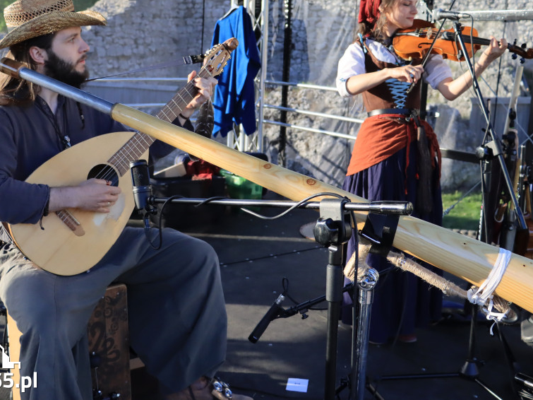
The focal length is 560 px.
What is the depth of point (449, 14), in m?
2.363
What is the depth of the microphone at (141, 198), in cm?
140.2
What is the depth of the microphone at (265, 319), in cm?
186.6
